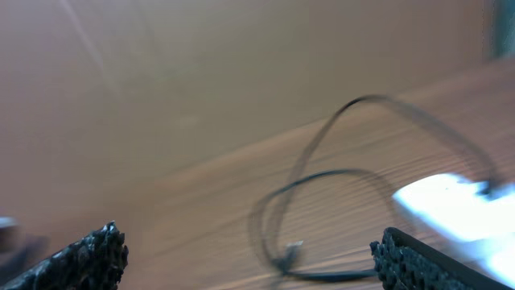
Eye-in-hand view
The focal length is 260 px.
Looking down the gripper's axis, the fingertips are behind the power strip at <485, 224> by 3.5 in.
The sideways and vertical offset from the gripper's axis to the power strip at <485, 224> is 7.2 in to the right and 2.9 in down.
